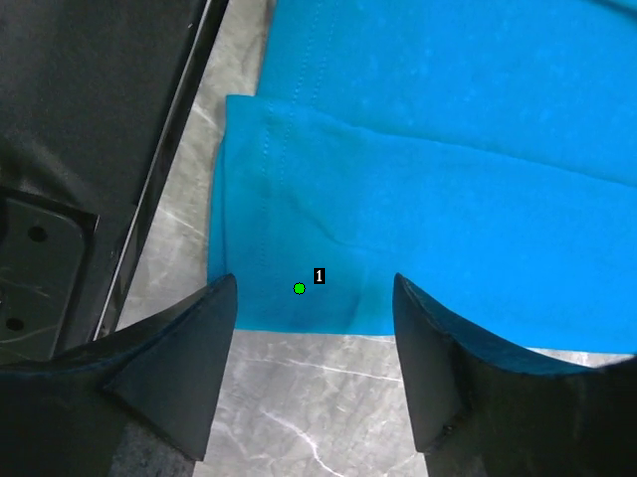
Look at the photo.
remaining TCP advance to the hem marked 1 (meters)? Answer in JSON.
{"answer_m": 0.012}
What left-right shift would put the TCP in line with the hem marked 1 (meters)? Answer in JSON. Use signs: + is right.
{"right_m": -0.007}
